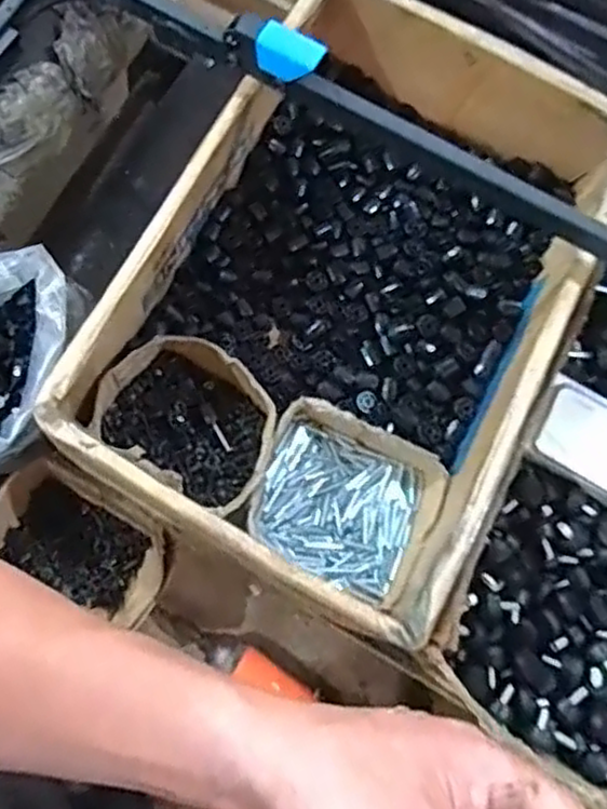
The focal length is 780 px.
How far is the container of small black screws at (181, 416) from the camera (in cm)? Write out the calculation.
Opposite edges: (102, 376), (263, 470)
Actual span ~ 17.7 cm
Span in pixels = sqrt((263 - 102)**2 + (470 - 376)**2) = 186 px
Distance from the camera = focal length * actual span / span in pixels = 780 * 17.7 / 186 = 74.2 cm
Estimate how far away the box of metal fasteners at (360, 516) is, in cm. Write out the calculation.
Opposite edges: (268, 459), (427, 537)
Actual span ~ 16.3 cm
Span in pixels = sqrt((427 - 268)**2 + (537 - 459)**2) = 177 px
Distance from the camera = focal length * actual span / span in pixels = 780 * 16.3 / 177 = 71.8 cm
